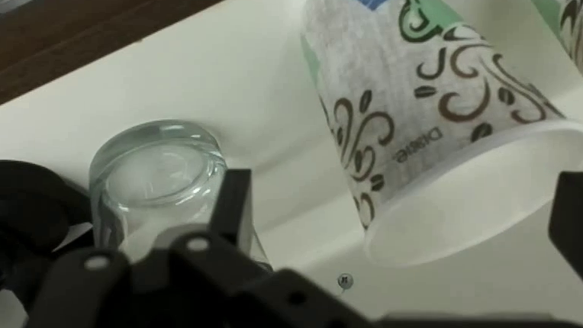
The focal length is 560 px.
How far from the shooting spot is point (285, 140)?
1.072ft

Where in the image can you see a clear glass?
[158, 170]

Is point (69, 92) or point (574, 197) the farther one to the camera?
point (69, 92)

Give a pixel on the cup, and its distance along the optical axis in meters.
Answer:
[398,64], 0.195 meters

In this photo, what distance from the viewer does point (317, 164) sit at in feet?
1.18

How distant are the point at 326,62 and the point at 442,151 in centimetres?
6.8

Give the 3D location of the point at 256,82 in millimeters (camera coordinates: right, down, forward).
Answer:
(-18, -41, 277)

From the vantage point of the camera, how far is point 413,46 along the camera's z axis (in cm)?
19.7

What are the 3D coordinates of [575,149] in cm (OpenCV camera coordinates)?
(9.8, -0.5, 19.3)

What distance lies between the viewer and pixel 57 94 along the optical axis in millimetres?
242

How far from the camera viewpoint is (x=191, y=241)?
116 millimetres

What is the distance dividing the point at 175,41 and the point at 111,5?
35 millimetres

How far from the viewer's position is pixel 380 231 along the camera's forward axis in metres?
0.19

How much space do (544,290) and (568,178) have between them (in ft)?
1.03

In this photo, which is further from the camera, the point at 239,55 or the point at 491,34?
the point at 491,34

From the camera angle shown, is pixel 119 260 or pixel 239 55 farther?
pixel 239 55

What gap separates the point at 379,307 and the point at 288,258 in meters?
0.08

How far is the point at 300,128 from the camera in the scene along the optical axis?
32.1 cm

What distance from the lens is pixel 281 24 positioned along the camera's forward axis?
0.25 meters
